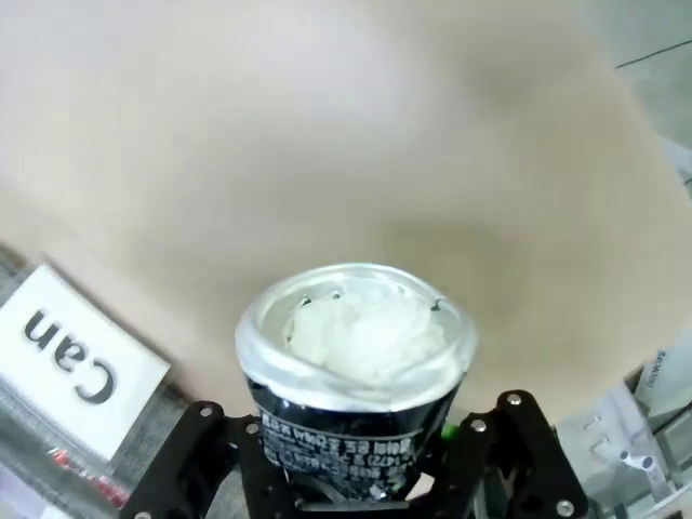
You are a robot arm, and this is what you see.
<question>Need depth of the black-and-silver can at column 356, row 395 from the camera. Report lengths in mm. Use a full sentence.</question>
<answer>The depth of the black-and-silver can at column 356, row 395 is 75 millimeters.</answer>
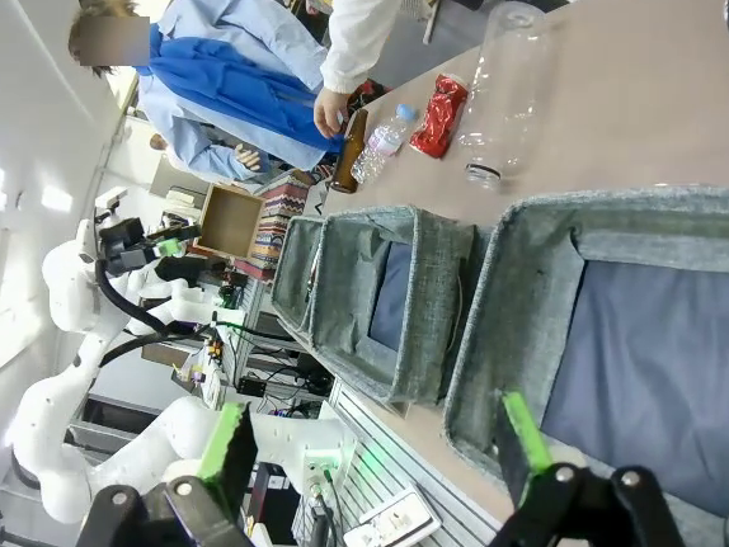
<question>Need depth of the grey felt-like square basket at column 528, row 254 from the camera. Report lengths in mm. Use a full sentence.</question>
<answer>The depth of the grey felt-like square basket at column 528, row 254 is 400 millimeters.</answer>
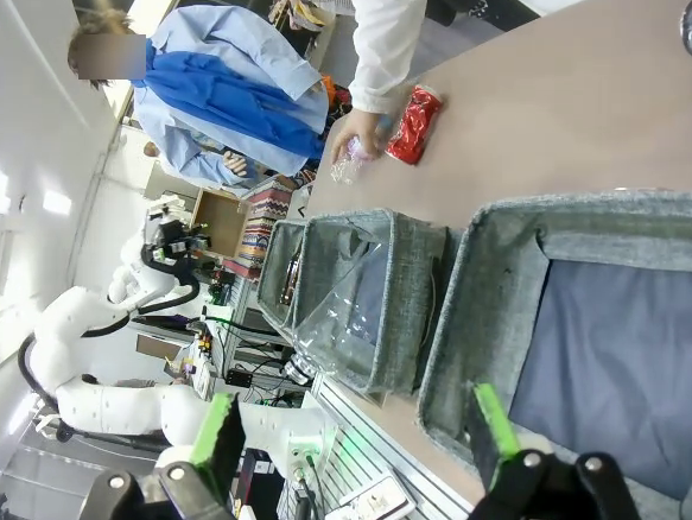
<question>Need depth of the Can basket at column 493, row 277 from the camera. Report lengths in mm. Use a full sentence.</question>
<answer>The depth of the Can basket at column 493, row 277 is 405 millimeters.</answer>
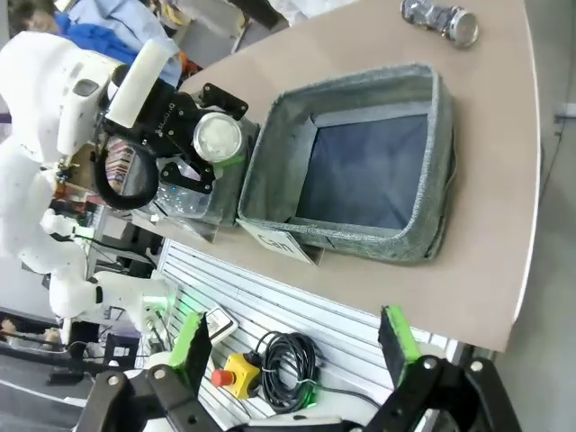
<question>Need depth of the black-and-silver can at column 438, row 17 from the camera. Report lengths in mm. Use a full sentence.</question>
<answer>The depth of the black-and-silver can at column 438, row 17 is 367 millimeters.</answer>
